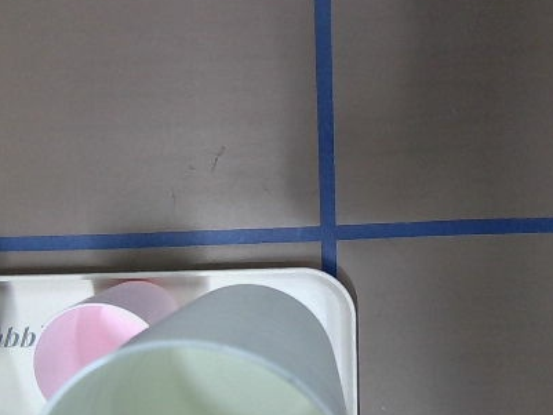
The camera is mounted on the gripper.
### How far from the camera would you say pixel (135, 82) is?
41.2 centimeters.

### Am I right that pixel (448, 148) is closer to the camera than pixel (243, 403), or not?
No.

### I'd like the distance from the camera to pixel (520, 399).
42.7 centimeters.

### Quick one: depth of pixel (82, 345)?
40.1 centimeters.

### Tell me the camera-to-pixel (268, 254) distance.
42.4 centimeters.

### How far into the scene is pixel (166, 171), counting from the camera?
42.0 centimeters.

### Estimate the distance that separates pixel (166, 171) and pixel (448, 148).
18.2 centimeters.

